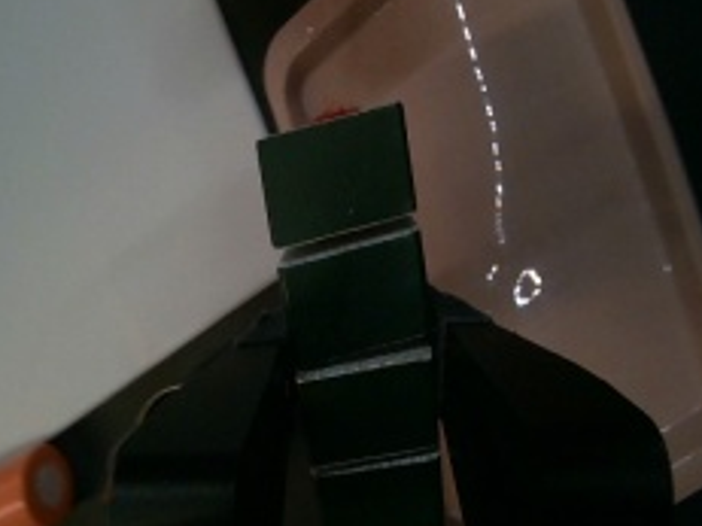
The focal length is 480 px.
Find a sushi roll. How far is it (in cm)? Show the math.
Pixel: (344, 299)
Edges: (289, 338), (433, 315)
Size in pixels = √((433 - 289)² + (338 - 315)²) = 146 px
True size ≈ 3.4 cm
Distance = focal length × true size / size in pixels = 480 × 3.4 / 146 = 11.2 cm
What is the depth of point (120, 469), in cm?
7.2
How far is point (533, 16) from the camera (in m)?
0.214
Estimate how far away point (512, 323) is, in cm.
22.3
